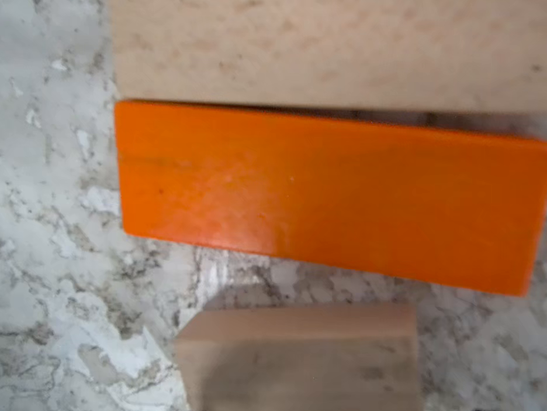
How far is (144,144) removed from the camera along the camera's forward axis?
8.9cm

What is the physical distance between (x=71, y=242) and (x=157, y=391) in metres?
0.049

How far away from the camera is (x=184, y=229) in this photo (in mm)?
90

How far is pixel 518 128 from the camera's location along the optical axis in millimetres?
76

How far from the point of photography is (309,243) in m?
0.082

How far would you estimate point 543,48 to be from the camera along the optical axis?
2.36 inches

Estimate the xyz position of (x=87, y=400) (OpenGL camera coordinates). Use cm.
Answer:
(-5.9, -5.9, -13.6)

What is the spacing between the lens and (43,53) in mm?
108

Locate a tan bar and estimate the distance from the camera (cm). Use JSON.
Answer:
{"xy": [350, 12], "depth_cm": 6.9}

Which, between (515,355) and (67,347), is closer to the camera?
(515,355)

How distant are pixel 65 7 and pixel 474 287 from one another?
110mm

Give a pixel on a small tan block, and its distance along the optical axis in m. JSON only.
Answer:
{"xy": [302, 370], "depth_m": 0.089}

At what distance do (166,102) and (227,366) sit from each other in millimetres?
57

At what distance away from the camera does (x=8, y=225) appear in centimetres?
12.6

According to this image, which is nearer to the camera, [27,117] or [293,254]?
[293,254]

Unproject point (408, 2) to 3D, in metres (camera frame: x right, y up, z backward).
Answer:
(0.023, 0.033, -0.066)

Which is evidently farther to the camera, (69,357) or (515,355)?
(69,357)

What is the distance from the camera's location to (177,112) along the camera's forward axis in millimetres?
85

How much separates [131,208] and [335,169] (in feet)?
0.157
